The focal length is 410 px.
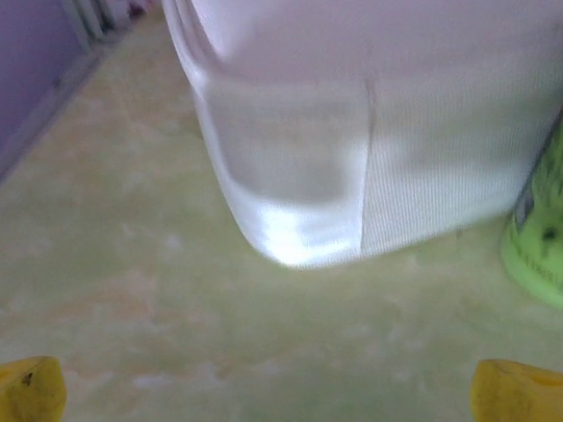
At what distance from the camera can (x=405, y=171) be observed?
6.01 inches

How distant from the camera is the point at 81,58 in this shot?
0.411m

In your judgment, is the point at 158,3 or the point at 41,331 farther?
the point at 158,3

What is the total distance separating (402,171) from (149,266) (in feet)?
0.418

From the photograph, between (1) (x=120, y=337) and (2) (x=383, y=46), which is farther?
(1) (x=120, y=337)

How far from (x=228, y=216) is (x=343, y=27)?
110 mm

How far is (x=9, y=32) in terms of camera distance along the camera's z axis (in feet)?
1.125

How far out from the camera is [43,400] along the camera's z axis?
8.3cm

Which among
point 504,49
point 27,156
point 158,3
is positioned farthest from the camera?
point 158,3

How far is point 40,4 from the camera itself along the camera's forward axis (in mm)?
376

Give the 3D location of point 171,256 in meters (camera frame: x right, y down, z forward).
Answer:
(-0.056, 0.023, 0.203)

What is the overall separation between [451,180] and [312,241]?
0.196ft

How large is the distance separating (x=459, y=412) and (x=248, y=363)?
7.9 cm

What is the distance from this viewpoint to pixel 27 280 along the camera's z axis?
20.1cm

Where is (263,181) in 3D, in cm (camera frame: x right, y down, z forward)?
(-0.7, -1.1, 15.3)

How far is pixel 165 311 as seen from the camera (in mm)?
183

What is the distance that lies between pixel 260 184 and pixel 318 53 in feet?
0.165

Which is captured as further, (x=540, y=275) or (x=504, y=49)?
(x=540, y=275)

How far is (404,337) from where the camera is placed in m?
0.165

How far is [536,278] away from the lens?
16.3 centimetres

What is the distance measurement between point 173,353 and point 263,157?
0.092 metres

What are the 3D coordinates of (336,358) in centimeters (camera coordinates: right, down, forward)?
(2.2, 5.9, 16.1)

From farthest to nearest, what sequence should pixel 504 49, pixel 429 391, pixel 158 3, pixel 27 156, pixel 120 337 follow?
pixel 158 3
pixel 27 156
pixel 120 337
pixel 429 391
pixel 504 49
